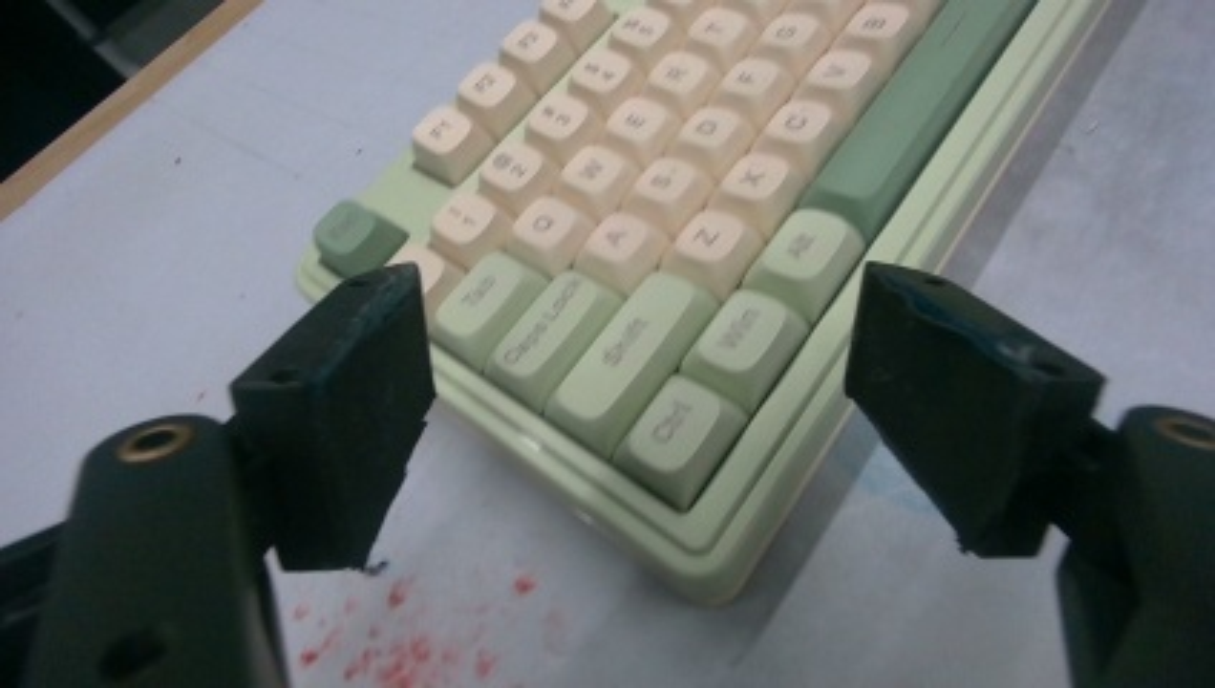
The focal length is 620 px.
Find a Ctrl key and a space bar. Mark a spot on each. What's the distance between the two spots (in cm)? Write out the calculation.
Ctrl key: at (680, 437), depth ≈ 11.6 cm
Space bar: at (858, 190), depth ≈ 13.3 cm
Difference across the image ≈ 6.4 cm
Depth difference = 13.3 - 11.6 = 1.7 cm
Total distance = sqrt(difference across the image^2 + depth difference^2) = sqrt(6.4^2 + 1.7^2) = 6.6 cm
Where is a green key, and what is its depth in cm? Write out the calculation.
Position in the image: (356, 236)
Edges: (334, 271), (372, 214)
Apparent size = sqrt((372 - 334)^2 + (271 - 214)^2) = 69 px
Physical size ≈ 1.8 cm
Depth = focal length * physical size / apparent size = 620 * 1.8 / 69 = 16.2 cm
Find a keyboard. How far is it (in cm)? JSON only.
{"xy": [689, 150], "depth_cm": 15.1}
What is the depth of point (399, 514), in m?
0.157
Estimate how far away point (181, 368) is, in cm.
21.0
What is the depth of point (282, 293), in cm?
21.4
